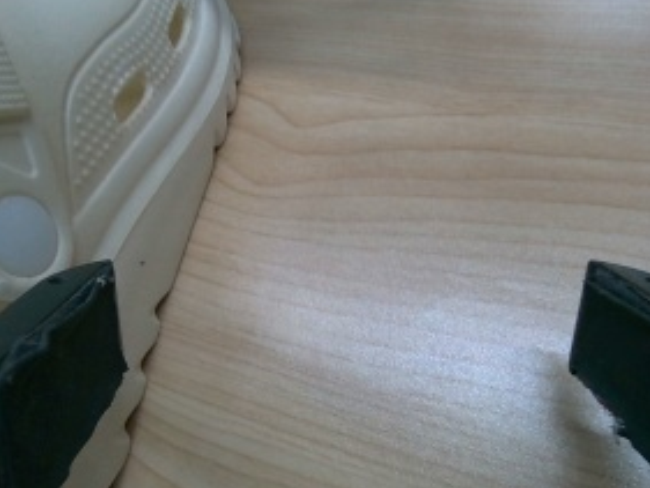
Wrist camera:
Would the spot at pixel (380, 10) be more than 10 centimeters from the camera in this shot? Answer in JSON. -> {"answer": true}
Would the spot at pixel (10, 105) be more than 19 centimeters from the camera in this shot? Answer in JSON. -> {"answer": false}
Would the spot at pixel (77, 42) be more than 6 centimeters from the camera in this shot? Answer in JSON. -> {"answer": true}
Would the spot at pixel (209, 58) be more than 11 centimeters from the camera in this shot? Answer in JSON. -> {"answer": true}
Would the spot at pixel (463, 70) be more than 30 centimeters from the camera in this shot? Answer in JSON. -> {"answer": false}
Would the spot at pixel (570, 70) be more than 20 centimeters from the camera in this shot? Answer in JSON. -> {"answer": false}
